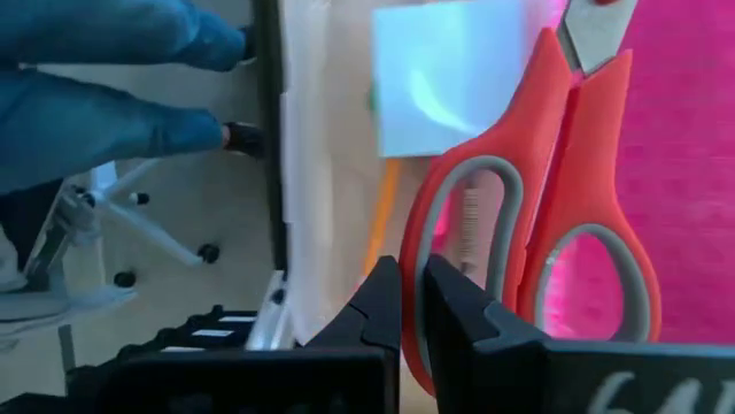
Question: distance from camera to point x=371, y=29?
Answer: approximately 21.8 cm

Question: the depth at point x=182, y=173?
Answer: approximately 121.4 cm

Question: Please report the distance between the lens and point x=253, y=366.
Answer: approximately 3.4 cm

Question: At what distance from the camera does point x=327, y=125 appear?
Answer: approximately 22.9 cm

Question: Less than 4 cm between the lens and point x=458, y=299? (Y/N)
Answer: N

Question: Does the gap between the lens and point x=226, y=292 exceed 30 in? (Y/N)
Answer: Y

